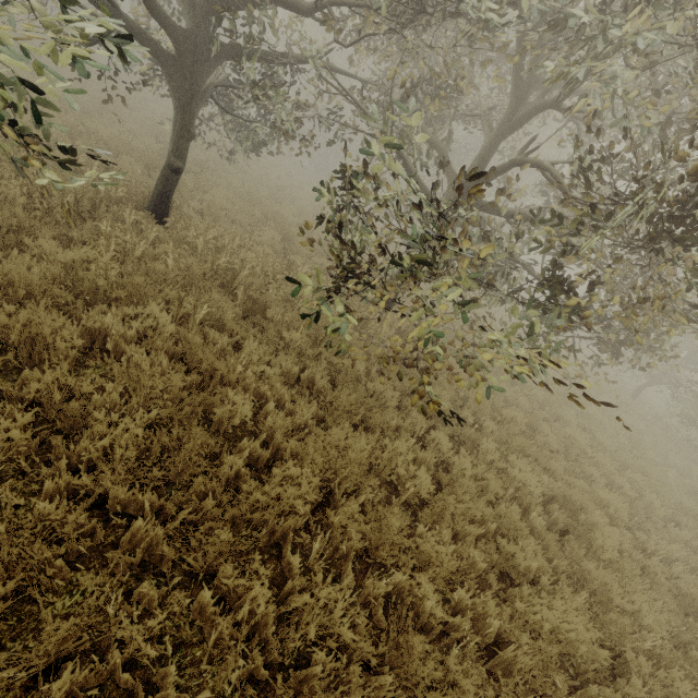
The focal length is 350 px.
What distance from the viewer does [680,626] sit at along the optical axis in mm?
4910

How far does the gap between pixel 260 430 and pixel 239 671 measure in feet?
7.51

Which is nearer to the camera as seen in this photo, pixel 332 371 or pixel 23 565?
pixel 23 565

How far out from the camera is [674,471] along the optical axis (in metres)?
10.7

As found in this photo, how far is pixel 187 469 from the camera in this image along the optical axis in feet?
11.1

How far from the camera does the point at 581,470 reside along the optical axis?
313 inches

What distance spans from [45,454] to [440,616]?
13.0ft

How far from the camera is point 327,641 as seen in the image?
2.81 m

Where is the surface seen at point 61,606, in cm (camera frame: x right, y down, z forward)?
(-199, 179, 242)

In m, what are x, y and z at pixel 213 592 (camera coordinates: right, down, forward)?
(-1.12, 2.00, 2.87)

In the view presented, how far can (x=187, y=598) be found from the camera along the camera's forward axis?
8.96ft

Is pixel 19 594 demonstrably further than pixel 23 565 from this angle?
Yes

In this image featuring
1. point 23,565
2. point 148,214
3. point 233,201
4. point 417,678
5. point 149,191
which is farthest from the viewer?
point 233,201

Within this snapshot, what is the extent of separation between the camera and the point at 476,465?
5945 millimetres

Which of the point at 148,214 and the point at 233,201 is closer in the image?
the point at 148,214

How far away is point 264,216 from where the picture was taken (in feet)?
42.4

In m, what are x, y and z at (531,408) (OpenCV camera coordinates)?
(4.84, 1.57, 9.24)

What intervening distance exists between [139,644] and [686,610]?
25.8 feet

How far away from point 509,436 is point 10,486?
25.3 ft

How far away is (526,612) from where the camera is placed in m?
3.88

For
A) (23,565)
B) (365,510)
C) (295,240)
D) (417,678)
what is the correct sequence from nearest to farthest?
(23,565), (417,678), (365,510), (295,240)

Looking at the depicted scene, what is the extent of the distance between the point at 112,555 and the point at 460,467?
4475mm
